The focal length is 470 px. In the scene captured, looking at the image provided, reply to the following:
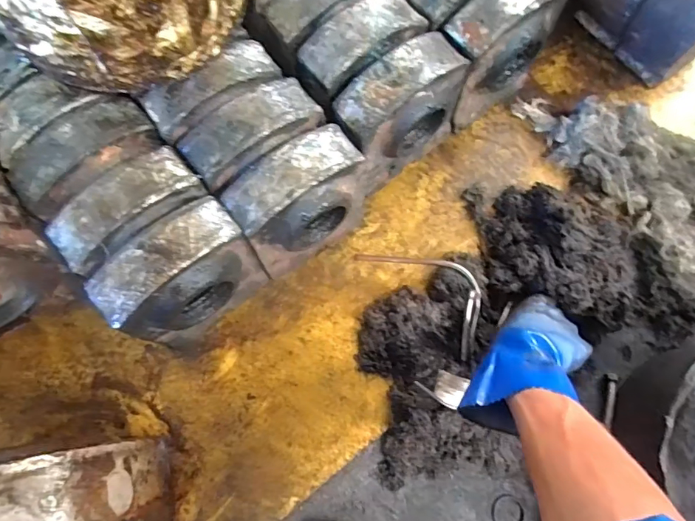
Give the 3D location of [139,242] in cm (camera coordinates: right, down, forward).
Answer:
(-21.3, -1.8, 48.8)

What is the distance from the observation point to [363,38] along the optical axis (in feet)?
1.802

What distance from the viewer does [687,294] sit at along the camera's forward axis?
2.069 feet

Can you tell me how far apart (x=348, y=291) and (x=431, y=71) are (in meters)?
0.301

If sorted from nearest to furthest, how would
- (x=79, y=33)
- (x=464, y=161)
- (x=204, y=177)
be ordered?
(x=79, y=33) < (x=204, y=177) < (x=464, y=161)

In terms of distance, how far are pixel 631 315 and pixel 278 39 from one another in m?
0.602

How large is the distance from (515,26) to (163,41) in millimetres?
397

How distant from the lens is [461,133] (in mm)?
727

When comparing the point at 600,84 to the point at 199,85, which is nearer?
the point at 199,85

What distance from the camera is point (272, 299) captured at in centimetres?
65.8

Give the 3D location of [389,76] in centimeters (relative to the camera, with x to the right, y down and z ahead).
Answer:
(4.8, -21.0, 54.0)

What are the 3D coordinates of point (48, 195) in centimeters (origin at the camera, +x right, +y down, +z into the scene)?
(-32.5, -7.1, 52.0)

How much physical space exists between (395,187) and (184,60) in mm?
330

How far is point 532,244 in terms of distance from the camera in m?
0.636

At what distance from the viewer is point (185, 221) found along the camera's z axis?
19.66 inches

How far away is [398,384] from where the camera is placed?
621mm

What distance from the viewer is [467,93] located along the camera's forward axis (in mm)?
639

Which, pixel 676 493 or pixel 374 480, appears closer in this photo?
pixel 676 493

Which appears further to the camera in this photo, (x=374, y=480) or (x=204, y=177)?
(x=374, y=480)

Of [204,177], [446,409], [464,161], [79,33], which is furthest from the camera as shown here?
[464,161]

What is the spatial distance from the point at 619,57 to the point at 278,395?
74.0 cm

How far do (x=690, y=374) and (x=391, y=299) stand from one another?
0.344 metres

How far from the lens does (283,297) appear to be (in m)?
0.659
